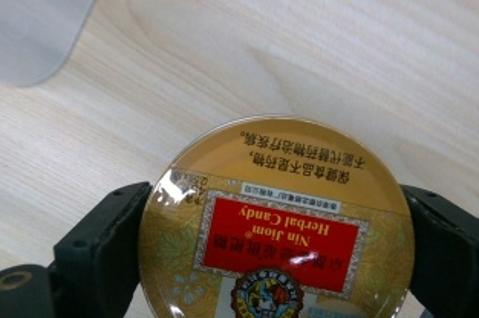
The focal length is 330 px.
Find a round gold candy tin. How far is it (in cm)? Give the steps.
Position in the image: (276, 239)
Edge pixels: (139, 239), (412, 243)
Apparent size = √((412 − 139)² + (243 − 239)²) = 273 px
True size ≈ 6.0 cm
Distance = focal length × true size / apparent size = 330 × 6.0 / 273 = 7.3 cm
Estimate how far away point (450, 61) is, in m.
0.168
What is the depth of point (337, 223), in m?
0.071
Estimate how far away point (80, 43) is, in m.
0.165
